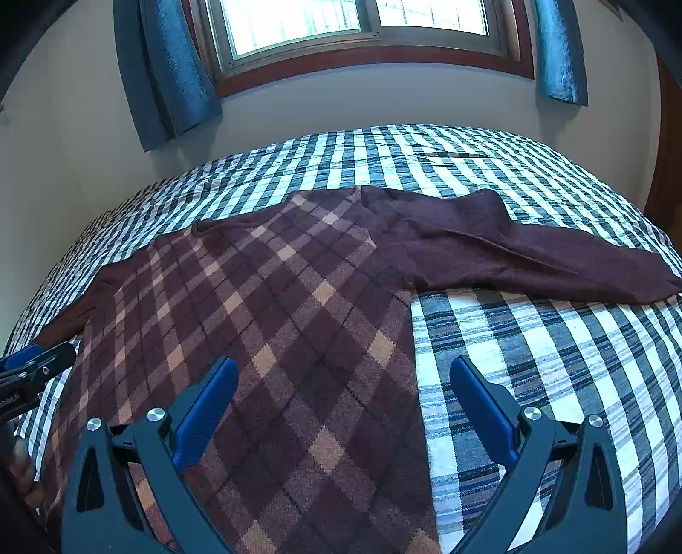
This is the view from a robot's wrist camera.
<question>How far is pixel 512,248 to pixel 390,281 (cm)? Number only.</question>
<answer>11.3</answer>
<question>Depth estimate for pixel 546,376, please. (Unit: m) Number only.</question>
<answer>0.121</answer>
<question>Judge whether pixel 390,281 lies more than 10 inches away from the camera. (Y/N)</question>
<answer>N</answer>
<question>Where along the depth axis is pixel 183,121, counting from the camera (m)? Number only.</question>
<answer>0.574</answer>
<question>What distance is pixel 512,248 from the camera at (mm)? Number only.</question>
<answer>189</answer>
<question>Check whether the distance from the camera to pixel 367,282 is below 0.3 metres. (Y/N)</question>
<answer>Y</answer>
